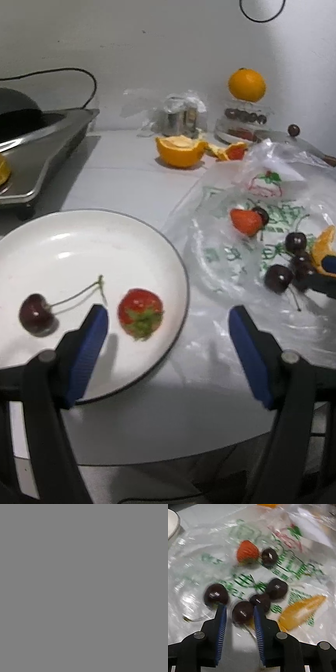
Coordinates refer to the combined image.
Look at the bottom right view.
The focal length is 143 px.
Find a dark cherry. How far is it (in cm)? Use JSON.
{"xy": [242, 612], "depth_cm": 13.5}
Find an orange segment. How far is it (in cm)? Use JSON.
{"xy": [301, 608], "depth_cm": 14.2}
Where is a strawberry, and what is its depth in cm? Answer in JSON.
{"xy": [247, 552], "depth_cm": 18.8}
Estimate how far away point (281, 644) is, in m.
0.07
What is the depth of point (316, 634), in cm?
14.4
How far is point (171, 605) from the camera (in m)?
0.14
